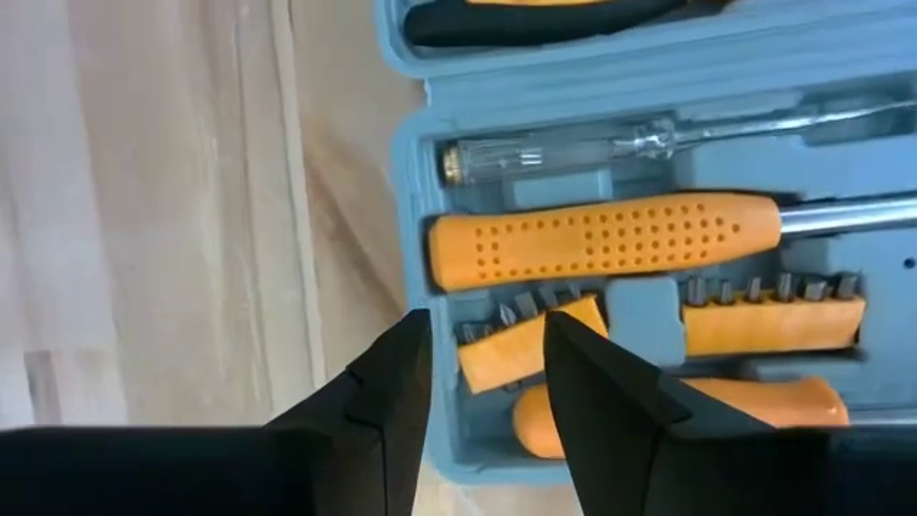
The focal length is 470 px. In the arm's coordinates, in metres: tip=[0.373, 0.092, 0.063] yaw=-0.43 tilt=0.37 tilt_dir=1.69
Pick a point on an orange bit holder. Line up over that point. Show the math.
Orange bit holder: pixel (523, 351)
Where the gripper would land: (519, 308)
Gap right in the picture ≈ 0.002 m
Gap up in the picture ≈ -0.013 m
Picture right, in the arm's axes = (cos(yaw), sin(yaw)) = (cos(-0.43), sin(-0.43)) = (0.909, -0.417)
Picture up, in the arm's axes = (-sin(yaw), cos(yaw)) = (0.417, 0.909)
Move = gap right × picture right + gap up × picture up = 0.002 × (0.909, -0.417) + (-0.013) × (0.417, 0.909) = (-0.004, -0.013) m
Target = tip + move = (0.373, 0.092) + (-0.004, -0.013) = (0.369, 0.079) m
Distance to move = √((-0.004)² + (-0.013)²) = 0.014 m
Lined up before moving (within 0.02 m)? 0.014 < 0.02, so yes
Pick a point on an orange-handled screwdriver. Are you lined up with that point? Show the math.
Orange-handled screwdriver: pixel (602, 240)
Where the gripper would land: (519, 308)
Gap right in the picture ≈ 0.026 m
Gap up in the picture ≈ 0.023 m
Picture right, in the arm's axes = (cos(yaw), sin(yaw)) = (cos(-0.43), sin(-0.43)) = (0.909, -0.417)
Picture up, in the arm's axes = (-sin(yaw), cos(yaw)) = (0.417, 0.909)
Move = gap right × picture right + gap up × picture up = 0.026 × (0.909, -0.417) + 0.023 × (0.417, 0.909) = (0.033, 0.010) m
Target = tip + move = (0.373, 0.092) + (0.033, 0.010) = (0.406, 0.102) m
Distance to move = √(0.033² + 0.010²) = 0.034 m
Lined up (within 0.02 m)? 0.034 ≥ 0.02, so no
